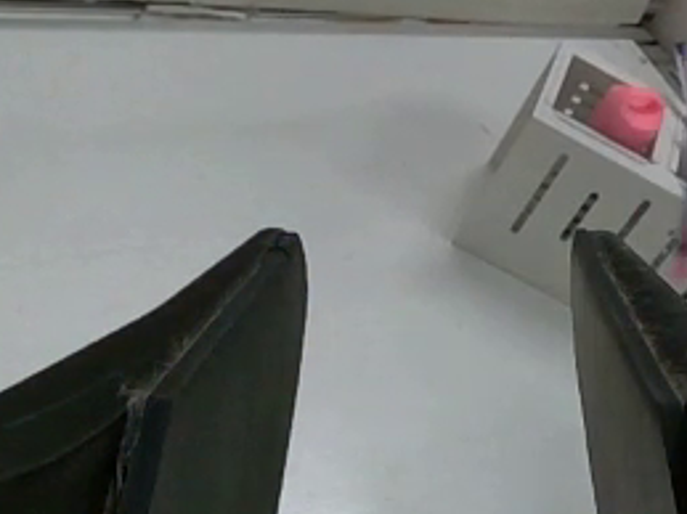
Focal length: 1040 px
Not the pixel distance, the real one: how far is the spot at pixel (375, 443) from the spot at pixel (14, 27)? Use mm. A rough figure will do. Just the number. Answer: 375
Give the depth of the spot at pixel (629, 298) relative to the camera. Use mm. A rough figure will do. Just the number. Answer: 110
Of the two, the spot at pixel (375, 443) and the spot at pixel (470, 11), which one is farther back? Answer: spot at pixel (470, 11)
i need the depth for the spot at pixel (14, 27)
Use mm. A rough figure will do. Just the number. Answer: 723
Let me check the distance from the spot at pixel (311, 324) to the spot at pixel (470, 11). Use mm. A rough figure will do. Just the number. Answer: 436
How far is the spot at pixel (57, 125) to the spot at pixel (629, 298)? Use mm. A rough figure will do. Just the number. Answer: 610
Estimate how far from the lens the spot at pixel (356, 298) is. Use mm. A rough figure will do. Just the number. Answer: 669
